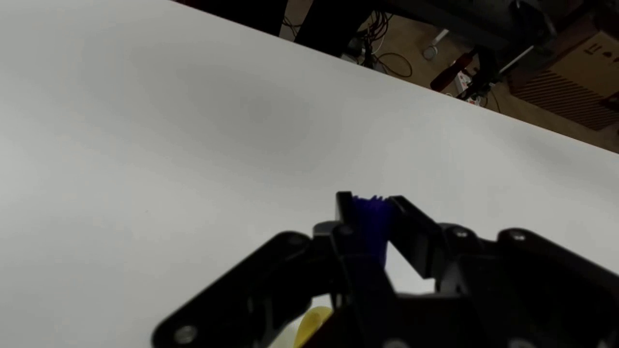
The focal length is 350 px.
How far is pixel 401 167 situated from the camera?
0.447 m

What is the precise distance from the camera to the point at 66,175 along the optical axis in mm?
292

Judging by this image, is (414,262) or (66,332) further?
(66,332)

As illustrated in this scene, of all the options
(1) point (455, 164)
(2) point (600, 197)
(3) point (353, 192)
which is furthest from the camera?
(2) point (600, 197)

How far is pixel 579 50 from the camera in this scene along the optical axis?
69.15 inches

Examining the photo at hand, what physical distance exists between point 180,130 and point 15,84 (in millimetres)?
137

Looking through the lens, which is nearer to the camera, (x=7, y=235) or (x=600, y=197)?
(x=7, y=235)

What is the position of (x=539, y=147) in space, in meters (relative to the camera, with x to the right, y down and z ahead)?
(0.382, -0.048, 0.593)

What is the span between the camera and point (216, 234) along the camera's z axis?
32.0 centimetres

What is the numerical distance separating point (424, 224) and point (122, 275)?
24.7cm

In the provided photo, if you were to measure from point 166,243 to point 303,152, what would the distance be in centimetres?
17.1

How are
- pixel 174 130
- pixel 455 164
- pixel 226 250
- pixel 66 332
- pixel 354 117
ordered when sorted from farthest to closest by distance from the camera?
pixel 455 164 → pixel 354 117 → pixel 174 130 → pixel 226 250 → pixel 66 332

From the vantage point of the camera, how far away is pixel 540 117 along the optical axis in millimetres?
2054

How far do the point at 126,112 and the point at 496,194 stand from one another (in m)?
0.473

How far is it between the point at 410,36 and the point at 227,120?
1.741 metres

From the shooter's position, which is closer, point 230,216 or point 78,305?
point 78,305

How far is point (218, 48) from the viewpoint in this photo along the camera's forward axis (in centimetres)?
40.9

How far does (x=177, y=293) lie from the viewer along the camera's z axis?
0.944 ft

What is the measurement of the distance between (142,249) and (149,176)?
66mm

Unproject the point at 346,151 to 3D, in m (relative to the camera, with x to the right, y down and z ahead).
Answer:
(0.043, -0.030, 0.422)

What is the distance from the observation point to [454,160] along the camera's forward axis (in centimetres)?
49.3

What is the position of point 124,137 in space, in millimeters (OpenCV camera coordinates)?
(-171, -36, 325)

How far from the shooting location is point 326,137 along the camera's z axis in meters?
0.419
